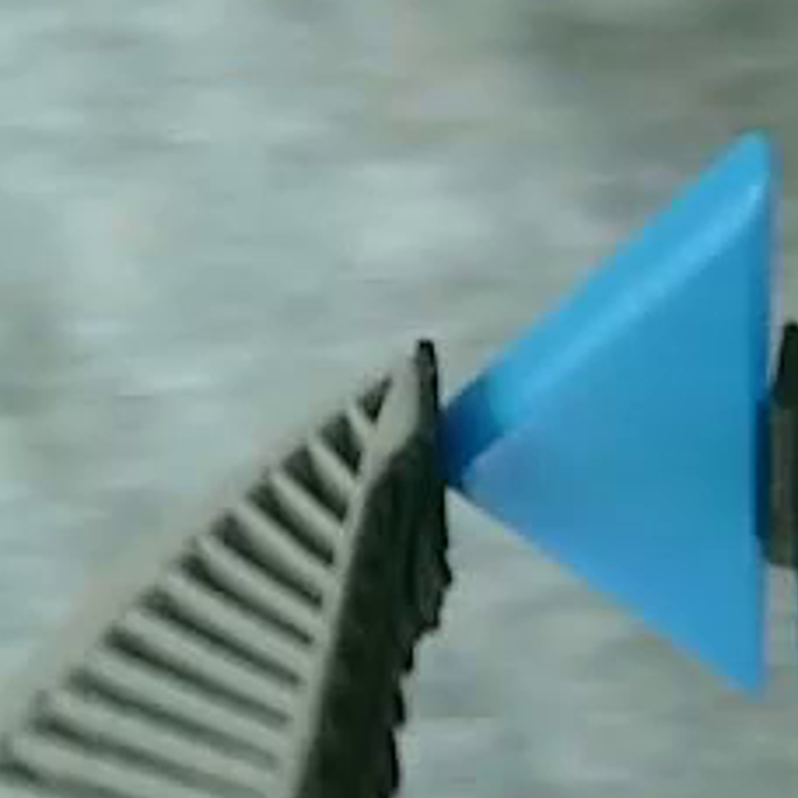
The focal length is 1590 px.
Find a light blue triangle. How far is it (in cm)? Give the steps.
Pixel: (645, 449)
Endpoints: (449, 407), (768, 411)
Size in the image = sqrt((768 - 449)^2 + (411 - 407)^2) = 319 px
True size ≈ 2.4 cm
Depth = focal length * true size / size in the image = 1590 * 2.4 / 319 = 12.0 cm
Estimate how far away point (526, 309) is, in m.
0.161
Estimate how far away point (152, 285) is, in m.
0.159
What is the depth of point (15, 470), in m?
0.164
